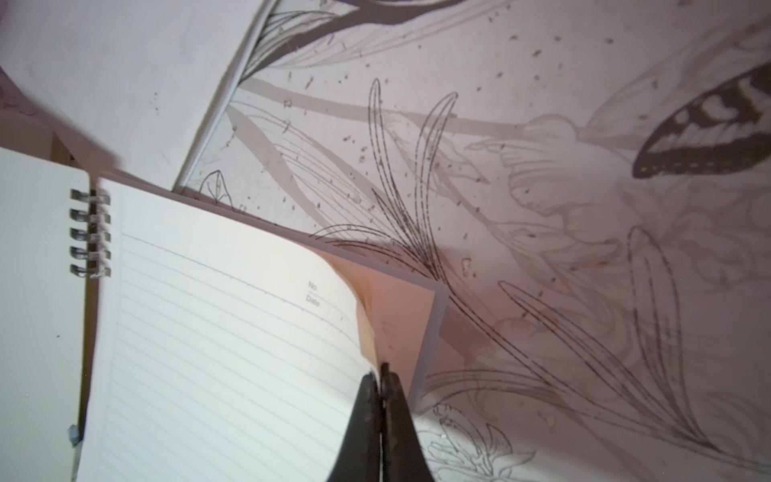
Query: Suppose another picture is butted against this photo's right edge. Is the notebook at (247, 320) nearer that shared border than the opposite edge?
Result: no
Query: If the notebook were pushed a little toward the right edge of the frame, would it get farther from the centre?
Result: no
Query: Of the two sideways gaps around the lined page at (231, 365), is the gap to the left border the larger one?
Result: no
